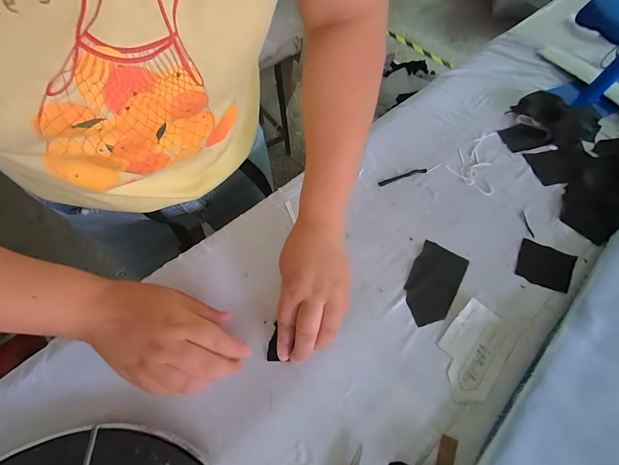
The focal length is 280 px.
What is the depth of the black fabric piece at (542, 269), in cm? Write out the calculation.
Edges: (517, 257), (572, 275)
True size ~ 6.8 cm
Size in pixels = sqrt((572 - 517)**2 + (275 - 257)**2) = 58 px
Depth = focal length * true size / size in pixels = 280 * 6.8 / 58 = 32.8 cm
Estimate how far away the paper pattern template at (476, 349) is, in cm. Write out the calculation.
Edges: (501, 320), (452, 393)
True size ~ 9.1 cm
Size in pixels = sqrt((501 - 452)**2 + (393 - 320)**2) = 88 px
Depth = focal length * true size / size in pixels = 280 * 9.1 / 88 = 29.0 cm
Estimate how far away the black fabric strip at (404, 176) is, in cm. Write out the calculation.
Edges: (378, 184), (427, 169)
True size ~ 7.2 cm
Size in pixels = sqrt((427 - 378)**2 + (184 - 169)**2) = 51 px
Depth = focal length * true size / size in pixels = 280 * 7.2 / 51 = 39.5 cm
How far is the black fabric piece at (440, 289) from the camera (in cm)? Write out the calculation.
Edges: (451, 251), (416, 325)
True size ~ 9.5 cm
Size in pixels = sqrt((451 - 416)**2 + (325 - 251)**2) = 82 px
Depth = focal length * true size / size in pixels = 280 * 9.5 / 82 = 32.4 cm
